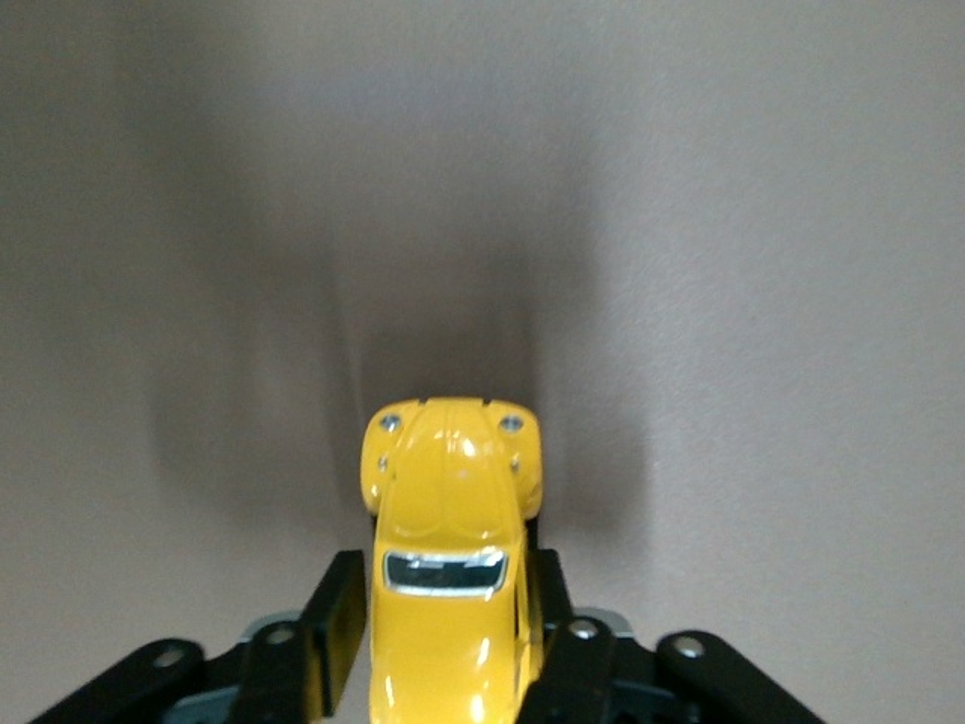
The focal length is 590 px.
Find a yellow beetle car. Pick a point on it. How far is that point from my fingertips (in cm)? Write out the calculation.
Where the fingertips would meet: pixel (447, 576), depth ~ 16.4 cm
Yellow beetle car: pixel (450, 463), depth ~ 13.5 cm
Ahead = object depth - fingertip depth = 13.5 - 16.4 = -2.9 cm
Right of the fingertips ~ 0.2 cm
Down from the fingertips ~ -3.7 cm
Total distance = sqrt(ahead**2 + right**2 + down**2) = sqrt((-2.9)**2 + 0.2**2 + (-3.7)**2) = 4.7 cm
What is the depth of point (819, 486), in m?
0.16
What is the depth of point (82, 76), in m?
0.16
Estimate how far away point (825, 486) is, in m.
0.16
